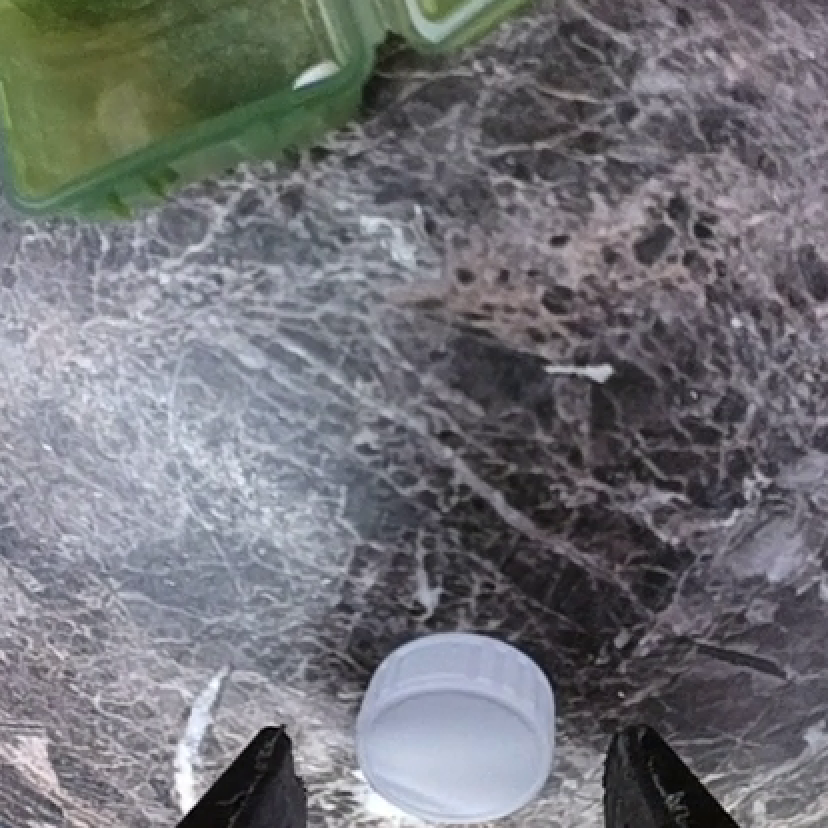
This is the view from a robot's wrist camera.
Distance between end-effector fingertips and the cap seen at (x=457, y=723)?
My estimate: 11 mm.
